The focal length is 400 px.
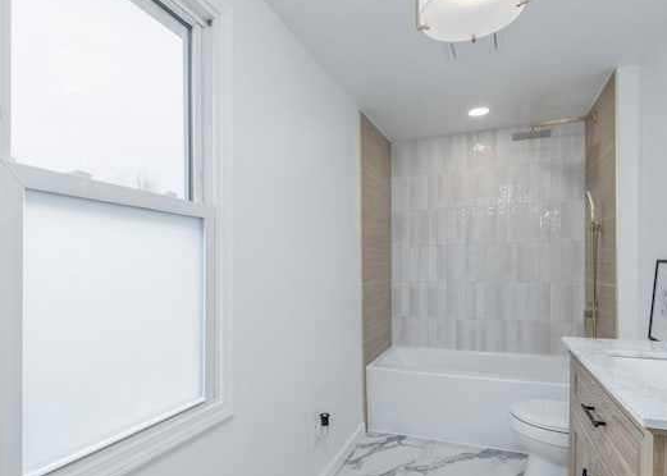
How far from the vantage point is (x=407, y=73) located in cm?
242

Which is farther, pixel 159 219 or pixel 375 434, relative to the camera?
pixel 375 434

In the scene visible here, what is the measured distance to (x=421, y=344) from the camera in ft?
12.1

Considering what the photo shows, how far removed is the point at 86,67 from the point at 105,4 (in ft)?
0.73

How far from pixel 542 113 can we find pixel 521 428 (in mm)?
2278

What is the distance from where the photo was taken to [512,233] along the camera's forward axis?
3.41 metres

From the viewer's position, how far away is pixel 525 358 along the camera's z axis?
10.7 ft

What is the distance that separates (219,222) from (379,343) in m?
2.25

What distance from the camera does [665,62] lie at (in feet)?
6.15

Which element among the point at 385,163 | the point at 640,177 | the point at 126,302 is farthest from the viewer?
the point at 385,163

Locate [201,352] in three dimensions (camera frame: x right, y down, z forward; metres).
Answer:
(-0.47, 0.41, 1.47)

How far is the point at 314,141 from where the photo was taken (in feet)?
7.52

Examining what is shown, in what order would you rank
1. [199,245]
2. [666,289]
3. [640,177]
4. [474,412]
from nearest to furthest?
1. [199,245]
2. [666,289]
3. [640,177]
4. [474,412]

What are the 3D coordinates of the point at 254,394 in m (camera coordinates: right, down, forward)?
(-0.32, 0.64, 1.67)

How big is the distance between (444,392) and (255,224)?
1.96 meters

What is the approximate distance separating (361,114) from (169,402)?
94.1 inches

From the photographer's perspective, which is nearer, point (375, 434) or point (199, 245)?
point (199, 245)

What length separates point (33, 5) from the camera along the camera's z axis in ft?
3.28

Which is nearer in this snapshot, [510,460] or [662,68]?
[662,68]

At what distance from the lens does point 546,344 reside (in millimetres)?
3264

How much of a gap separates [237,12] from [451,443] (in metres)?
2.85

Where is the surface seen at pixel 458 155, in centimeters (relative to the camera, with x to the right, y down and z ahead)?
(113, -74, 359)

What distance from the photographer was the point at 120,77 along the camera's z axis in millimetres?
1231
